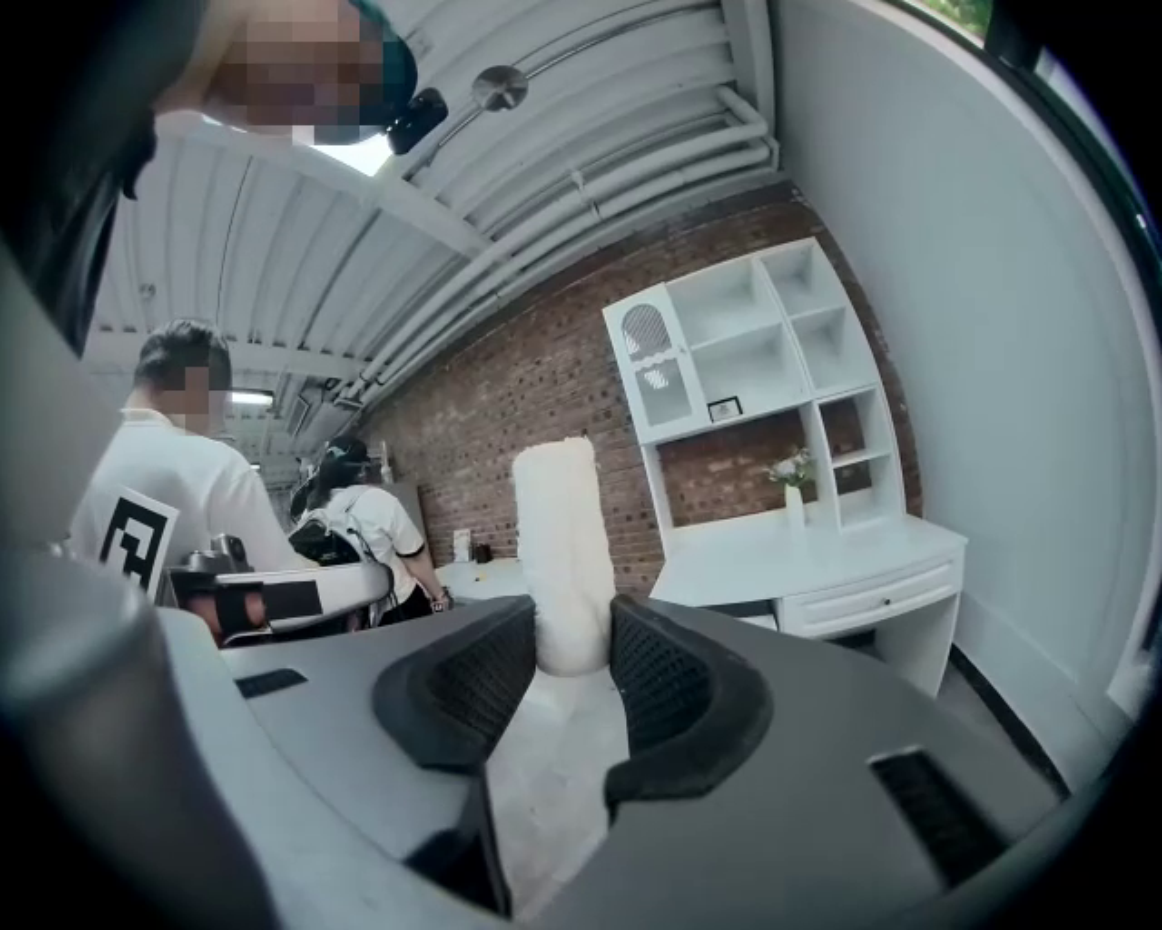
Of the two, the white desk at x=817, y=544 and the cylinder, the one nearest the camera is the cylinder.
